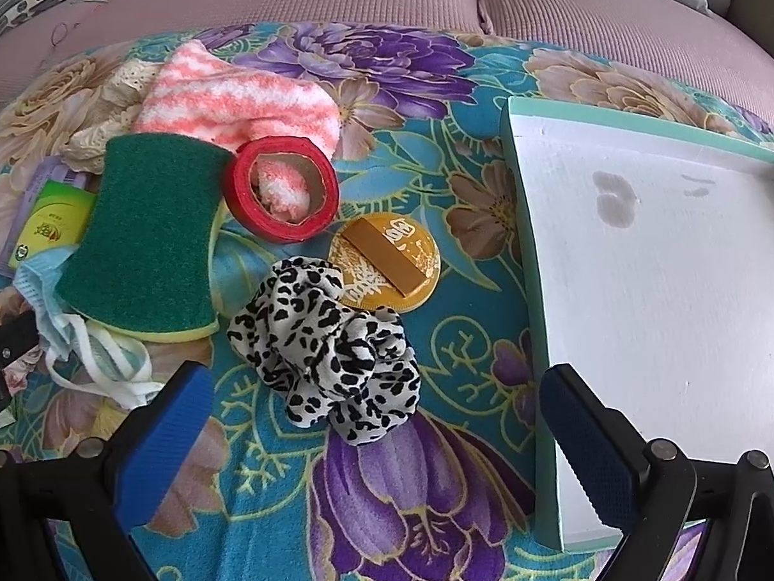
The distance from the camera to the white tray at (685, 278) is 0.17m.
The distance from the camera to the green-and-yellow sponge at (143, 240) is 0.15m.
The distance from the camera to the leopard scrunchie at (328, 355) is 0.12m.
